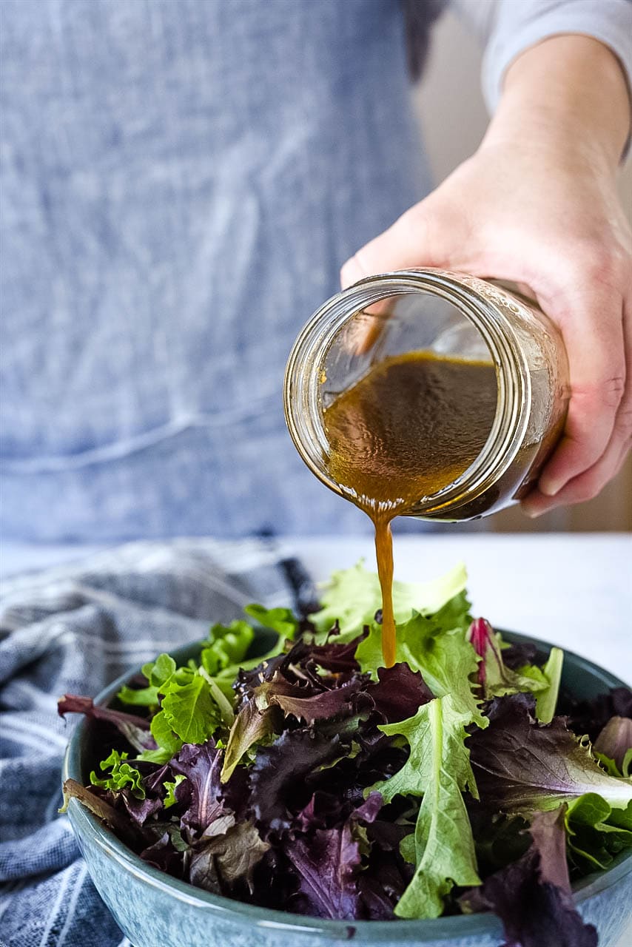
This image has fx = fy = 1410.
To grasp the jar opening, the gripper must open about 3 in.
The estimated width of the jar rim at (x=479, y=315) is 3 in.
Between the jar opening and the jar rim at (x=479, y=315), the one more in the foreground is the jar rim.
